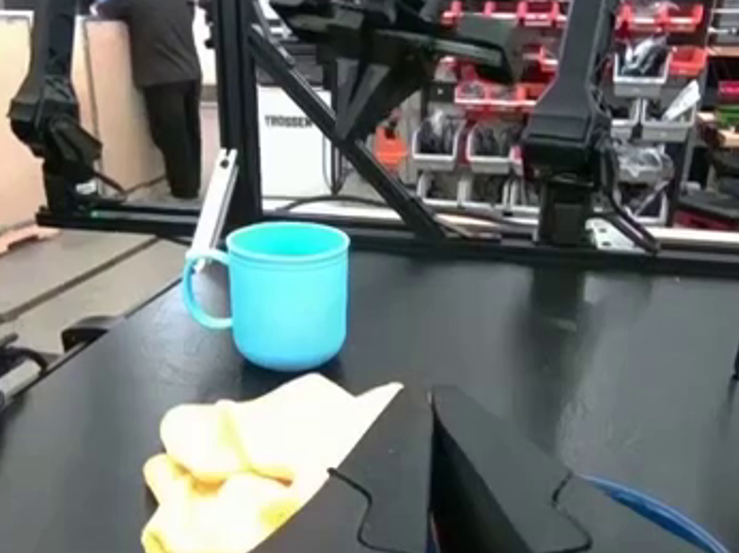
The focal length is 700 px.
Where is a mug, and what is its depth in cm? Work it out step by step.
Position in the image: (272, 317)
Opposite edges: (262, 365), (267, 222)
Size in pixels = √((267 − 262)² + (365 − 222)²) = 143 px
True size ≈ 10.8 cm
Distance = focal length × true size / size in pixels = 700 × 10.8 / 143 = 52.9 cm
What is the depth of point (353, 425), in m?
0.360
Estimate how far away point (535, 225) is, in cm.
82.0
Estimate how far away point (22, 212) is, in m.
3.591
